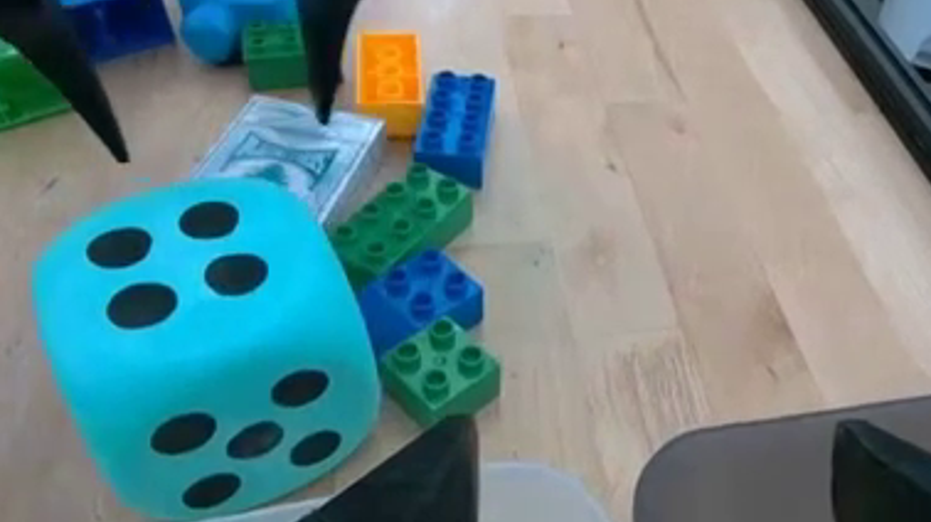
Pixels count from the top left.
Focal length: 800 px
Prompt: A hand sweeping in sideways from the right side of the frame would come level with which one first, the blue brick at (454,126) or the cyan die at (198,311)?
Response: The blue brick

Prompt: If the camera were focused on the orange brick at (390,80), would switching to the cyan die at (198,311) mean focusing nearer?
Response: Yes

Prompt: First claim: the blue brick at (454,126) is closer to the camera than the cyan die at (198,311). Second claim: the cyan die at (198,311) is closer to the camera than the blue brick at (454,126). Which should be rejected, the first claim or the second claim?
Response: The first claim

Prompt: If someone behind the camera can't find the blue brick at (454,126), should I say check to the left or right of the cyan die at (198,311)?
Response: Right

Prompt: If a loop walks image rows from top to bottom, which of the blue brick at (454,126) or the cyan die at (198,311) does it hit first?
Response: The blue brick

